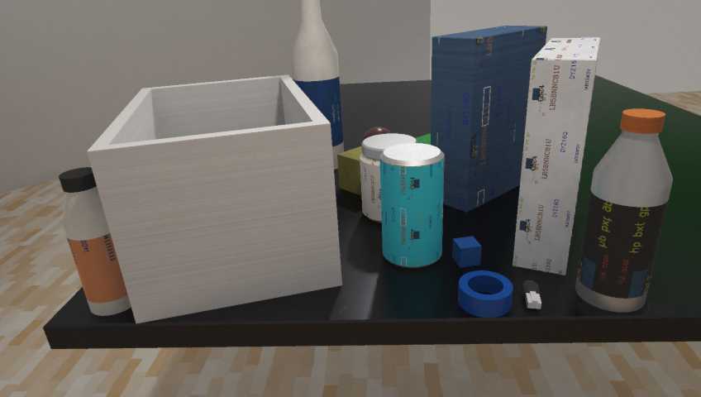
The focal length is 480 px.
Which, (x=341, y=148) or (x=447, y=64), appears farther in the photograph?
(x=341, y=148)

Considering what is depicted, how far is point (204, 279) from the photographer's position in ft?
1.485

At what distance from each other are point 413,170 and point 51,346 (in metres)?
0.391

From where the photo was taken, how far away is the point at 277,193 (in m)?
0.438

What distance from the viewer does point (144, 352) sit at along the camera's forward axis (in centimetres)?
168.2

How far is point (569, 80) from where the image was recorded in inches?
16.41

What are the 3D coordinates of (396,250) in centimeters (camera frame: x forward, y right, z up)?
(50.8, 4.9, -5.5)

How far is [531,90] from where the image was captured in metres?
0.434

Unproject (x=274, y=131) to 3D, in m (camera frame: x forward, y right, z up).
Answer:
(0.416, -0.066, 0.058)

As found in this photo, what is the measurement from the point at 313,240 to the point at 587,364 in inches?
55.09

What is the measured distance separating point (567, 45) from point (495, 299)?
0.887ft

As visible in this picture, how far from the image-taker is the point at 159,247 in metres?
0.430

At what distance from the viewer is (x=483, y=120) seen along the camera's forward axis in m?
0.600

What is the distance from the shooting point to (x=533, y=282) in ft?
1.506

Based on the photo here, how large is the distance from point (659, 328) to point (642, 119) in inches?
7.49

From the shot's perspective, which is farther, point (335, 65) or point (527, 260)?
point (335, 65)

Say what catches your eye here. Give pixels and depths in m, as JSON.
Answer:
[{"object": "box", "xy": [554, 151], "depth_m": 0.445}, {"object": "plug", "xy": [531, 294], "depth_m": 0.442}, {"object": "can", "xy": [412, 204], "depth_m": 0.480}]

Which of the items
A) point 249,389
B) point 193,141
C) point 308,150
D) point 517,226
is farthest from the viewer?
point 249,389
